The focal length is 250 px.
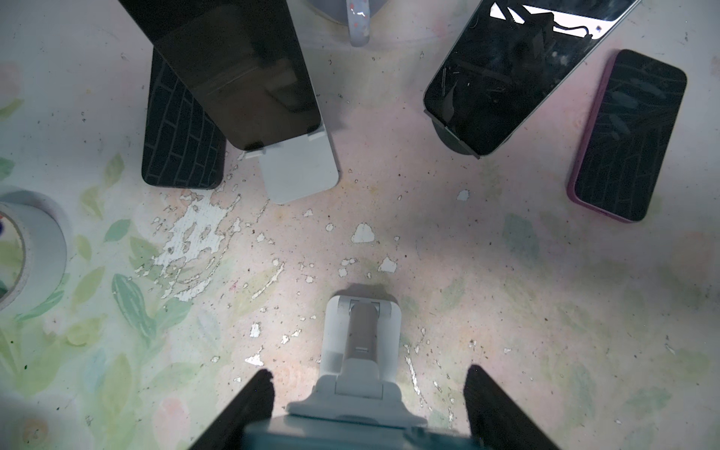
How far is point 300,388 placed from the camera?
8.87 inches

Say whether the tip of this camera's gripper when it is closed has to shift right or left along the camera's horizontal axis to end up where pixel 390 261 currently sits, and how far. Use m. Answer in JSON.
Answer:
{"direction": "right", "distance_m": 0.025}

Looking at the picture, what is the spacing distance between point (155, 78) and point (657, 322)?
51.2 cm

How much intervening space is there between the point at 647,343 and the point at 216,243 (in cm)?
40.6

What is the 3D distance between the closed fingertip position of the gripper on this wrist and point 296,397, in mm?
167

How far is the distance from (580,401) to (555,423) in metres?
0.030

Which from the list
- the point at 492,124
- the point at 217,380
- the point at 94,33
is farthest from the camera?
the point at 94,33

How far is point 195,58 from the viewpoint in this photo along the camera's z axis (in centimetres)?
13.4

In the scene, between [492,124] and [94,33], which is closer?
[492,124]

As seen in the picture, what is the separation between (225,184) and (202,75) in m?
0.110

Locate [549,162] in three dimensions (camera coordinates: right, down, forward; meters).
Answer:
(0.176, -0.065, 0.243)

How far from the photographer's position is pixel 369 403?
4.78 inches

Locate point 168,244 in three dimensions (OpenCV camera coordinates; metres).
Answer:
(-0.182, 0.009, 0.233)

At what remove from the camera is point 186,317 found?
0.229 meters

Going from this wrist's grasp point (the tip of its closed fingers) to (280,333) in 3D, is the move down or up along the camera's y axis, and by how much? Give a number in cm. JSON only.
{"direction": "down", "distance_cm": 3.3}

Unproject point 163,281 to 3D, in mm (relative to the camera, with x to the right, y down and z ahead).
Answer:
(-185, 40, 231)

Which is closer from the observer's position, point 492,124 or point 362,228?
point 492,124

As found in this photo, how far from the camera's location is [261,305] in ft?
0.755

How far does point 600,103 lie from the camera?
0.786 feet

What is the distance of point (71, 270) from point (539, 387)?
435 mm

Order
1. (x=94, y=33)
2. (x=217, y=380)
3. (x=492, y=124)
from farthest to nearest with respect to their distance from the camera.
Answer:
1. (x=94, y=33)
2. (x=217, y=380)
3. (x=492, y=124)

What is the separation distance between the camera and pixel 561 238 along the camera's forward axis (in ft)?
0.781

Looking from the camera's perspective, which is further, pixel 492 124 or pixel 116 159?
pixel 116 159

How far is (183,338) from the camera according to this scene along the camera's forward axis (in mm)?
227

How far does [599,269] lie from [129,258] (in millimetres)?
435

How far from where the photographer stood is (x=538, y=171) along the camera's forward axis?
0.795 feet

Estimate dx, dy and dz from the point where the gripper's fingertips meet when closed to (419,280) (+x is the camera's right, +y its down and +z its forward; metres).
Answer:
(0.051, -0.011, 0.139)
